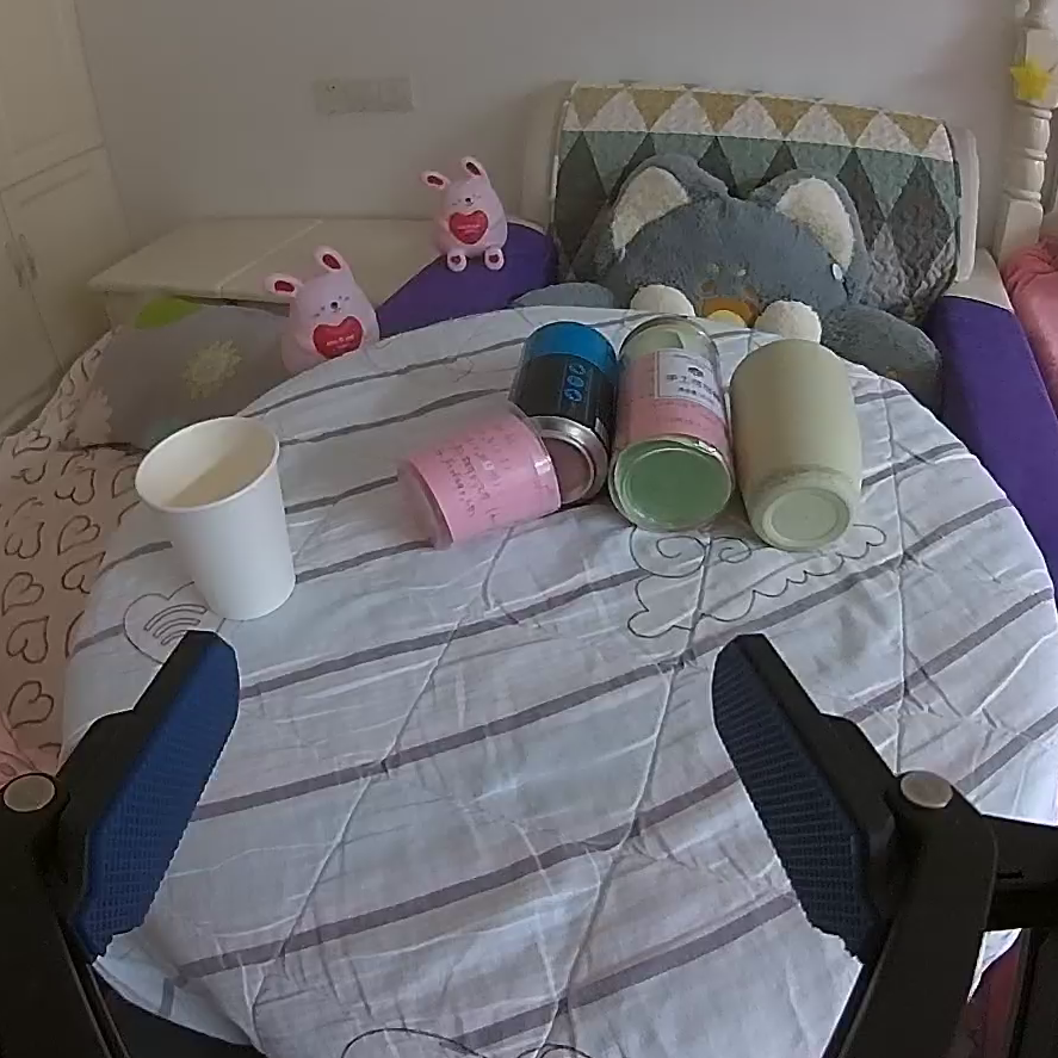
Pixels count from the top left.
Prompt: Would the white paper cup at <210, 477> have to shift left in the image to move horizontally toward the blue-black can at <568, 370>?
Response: no

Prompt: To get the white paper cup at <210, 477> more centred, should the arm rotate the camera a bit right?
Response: no

